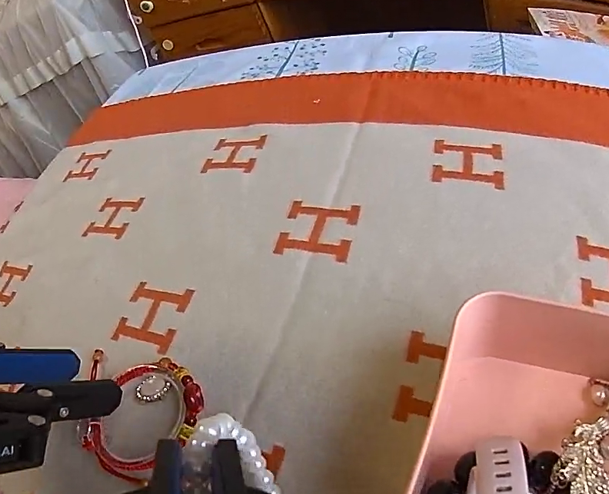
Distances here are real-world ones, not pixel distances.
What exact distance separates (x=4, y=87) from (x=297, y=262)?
1500 millimetres

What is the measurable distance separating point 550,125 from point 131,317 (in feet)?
1.01

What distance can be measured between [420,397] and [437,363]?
1.8cm

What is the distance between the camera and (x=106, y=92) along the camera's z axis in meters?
1.19

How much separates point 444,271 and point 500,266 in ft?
0.10

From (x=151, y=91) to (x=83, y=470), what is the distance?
0.43 meters

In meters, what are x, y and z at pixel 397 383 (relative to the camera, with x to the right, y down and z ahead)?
(0.043, 0.059, 0.201)

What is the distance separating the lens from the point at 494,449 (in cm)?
13.0

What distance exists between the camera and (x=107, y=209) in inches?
14.14

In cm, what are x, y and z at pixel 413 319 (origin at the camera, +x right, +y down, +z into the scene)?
(5.3, 3.3, 22.1)

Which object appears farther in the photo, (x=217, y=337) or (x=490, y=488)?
(x=217, y=337)

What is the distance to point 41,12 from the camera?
1.02 meters

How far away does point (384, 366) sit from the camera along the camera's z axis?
0.682ft

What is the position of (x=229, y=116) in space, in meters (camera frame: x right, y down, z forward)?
(-0.061, -0.116, 0.401)

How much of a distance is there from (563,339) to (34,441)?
20.4 centimetres

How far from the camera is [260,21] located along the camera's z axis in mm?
1013

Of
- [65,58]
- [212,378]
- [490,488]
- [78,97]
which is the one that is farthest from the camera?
[78,97]

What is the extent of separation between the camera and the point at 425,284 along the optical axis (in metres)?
0.23

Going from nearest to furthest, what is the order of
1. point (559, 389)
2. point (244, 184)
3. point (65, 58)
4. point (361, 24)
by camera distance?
point (559, 389) < point (244, 184) < point (361, 24) < point (65, 58)

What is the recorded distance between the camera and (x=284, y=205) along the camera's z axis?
301 mm

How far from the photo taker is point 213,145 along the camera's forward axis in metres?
0.37

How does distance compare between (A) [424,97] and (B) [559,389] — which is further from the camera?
(A) [424,97]

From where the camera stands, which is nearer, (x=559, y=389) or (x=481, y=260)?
(x=559, y=389)
